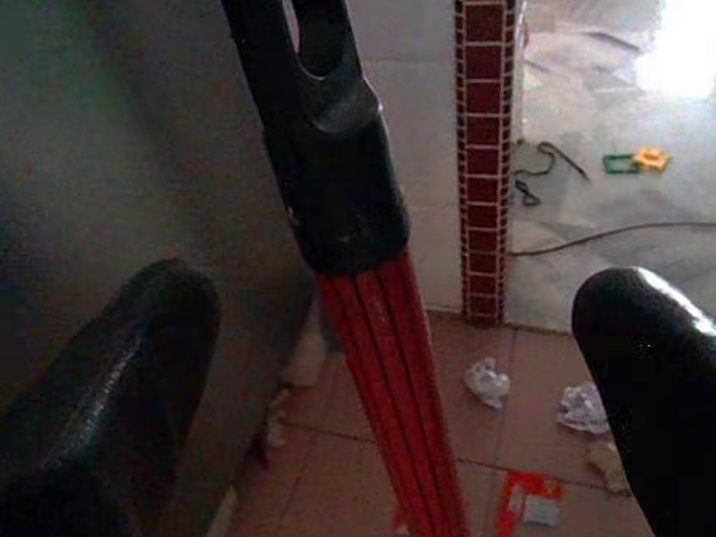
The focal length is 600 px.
sensor-to-handle at <389, 399> distance ... 10.7 cm
the surface at <558, 446> distance to camera ... 91.4 cm
more distant of the surface at <258, 418> / the surface at <130, 390> ... The surface at <258, 418>
range delta the surface at <301, 360> minus the surface at <159, 405> ... 96.8 cm
the surface at <654, 166> depth estimate ... 137.9 cm
the surface at <508, 66> observed depth ... 76.0 cm
